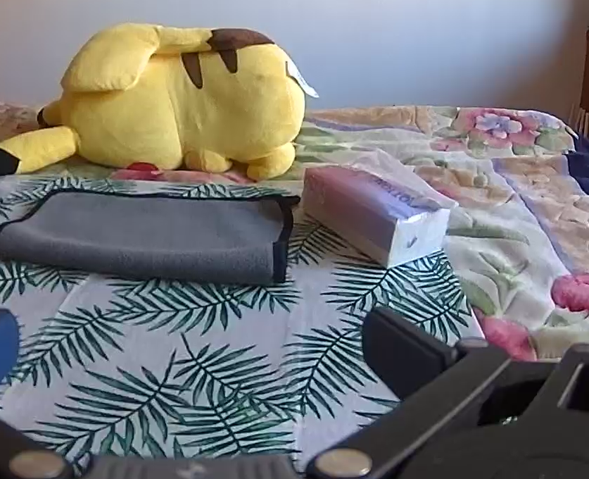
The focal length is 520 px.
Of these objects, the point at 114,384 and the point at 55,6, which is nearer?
the point at 114,384

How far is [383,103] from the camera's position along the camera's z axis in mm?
1727

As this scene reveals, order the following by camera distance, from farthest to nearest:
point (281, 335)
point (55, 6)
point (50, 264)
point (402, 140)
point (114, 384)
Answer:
point (55, 6), point (402, 140), point (50, 264), point (281, 335), point (114, 384)

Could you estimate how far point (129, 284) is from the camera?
0.445m

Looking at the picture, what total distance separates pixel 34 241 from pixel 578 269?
0.603 m

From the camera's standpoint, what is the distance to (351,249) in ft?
1.768

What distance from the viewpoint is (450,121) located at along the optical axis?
0.990 meters

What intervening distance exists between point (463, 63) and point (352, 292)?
1444 millimetres

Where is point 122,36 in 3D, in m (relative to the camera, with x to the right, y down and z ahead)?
(-0.245, -0.298, 0.692)

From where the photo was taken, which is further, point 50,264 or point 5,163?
point 5,163

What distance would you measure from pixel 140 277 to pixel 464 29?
1532mm

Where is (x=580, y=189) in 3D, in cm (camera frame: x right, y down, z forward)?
(49.2, -7.0, 78.8)

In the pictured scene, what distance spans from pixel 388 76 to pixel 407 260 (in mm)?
1308

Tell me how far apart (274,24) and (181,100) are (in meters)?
1.020

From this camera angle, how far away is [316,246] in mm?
540

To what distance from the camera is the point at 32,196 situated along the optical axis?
58.3 cm

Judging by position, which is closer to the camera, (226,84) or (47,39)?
(226,84)

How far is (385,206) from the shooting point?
0.501 metres

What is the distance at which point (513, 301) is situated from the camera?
1.657 ft

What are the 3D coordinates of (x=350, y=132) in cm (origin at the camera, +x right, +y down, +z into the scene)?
(10.6, -19.2, 93.8)

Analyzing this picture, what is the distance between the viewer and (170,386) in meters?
0.343

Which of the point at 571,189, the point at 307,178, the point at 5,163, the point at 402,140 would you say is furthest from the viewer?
the point at 402,140

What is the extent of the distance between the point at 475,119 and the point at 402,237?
604mm
